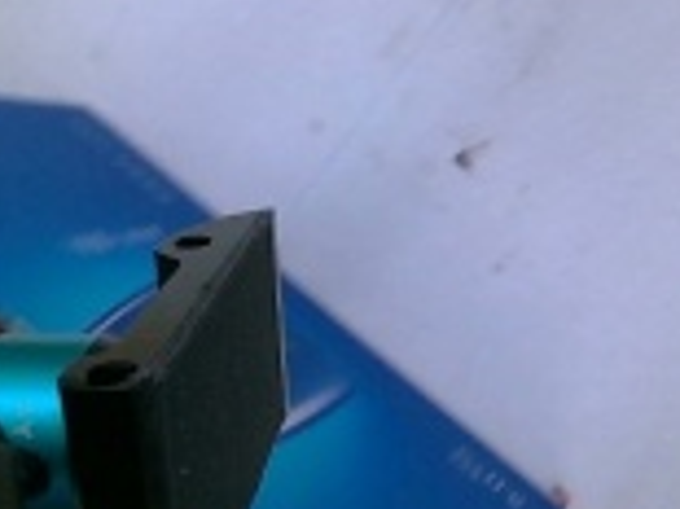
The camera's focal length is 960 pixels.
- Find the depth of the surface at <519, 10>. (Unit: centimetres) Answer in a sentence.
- The surface at <519, 10> lies at roughly 35 centimetres from the camera.
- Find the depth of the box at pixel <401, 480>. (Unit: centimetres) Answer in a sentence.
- The box at pixel <401, 480> lies at roughly 29 centimetres from the camera.
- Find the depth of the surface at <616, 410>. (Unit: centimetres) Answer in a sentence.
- The surface at <616, 410> lies at roughly 35 centimetres from the camera.
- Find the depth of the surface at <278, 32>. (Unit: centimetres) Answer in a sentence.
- The surface at <278, 32> lies at roughly 37 centimetres from the camera.
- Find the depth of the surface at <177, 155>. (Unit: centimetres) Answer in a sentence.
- The surface at <177, 155> lies at roughly 39 centimetres from the camera.
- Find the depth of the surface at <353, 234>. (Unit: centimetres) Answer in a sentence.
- The surface at <353, 234> lies at roughly 37 centimetres from the camera.
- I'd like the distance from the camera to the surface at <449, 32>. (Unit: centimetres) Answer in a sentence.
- Relative to the camera, the surface at <449, 32> sits at a depth of 35 centimetres.
